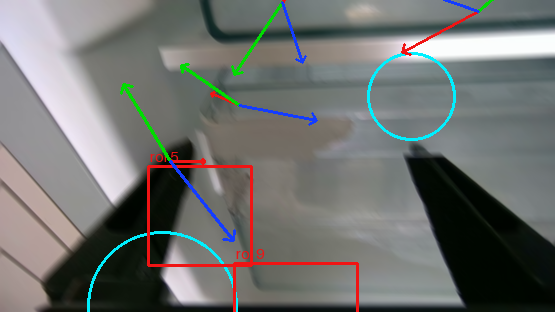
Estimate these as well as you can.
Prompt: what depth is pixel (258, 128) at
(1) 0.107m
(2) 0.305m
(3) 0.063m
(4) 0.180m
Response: 1

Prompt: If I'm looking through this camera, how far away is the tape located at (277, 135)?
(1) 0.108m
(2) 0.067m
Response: 1

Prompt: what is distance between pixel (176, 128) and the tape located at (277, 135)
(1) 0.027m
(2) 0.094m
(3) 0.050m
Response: 3

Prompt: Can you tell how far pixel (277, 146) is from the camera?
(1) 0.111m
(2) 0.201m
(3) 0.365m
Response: 1

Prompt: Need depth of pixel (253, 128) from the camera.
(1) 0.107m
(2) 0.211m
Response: 1

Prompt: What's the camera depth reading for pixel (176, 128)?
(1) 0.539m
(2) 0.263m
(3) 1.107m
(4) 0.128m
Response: 4

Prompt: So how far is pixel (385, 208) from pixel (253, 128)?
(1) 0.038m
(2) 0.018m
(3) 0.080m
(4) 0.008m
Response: 3

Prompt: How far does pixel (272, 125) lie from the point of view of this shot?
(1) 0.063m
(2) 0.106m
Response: 2

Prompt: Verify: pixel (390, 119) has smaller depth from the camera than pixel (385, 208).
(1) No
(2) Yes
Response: 2

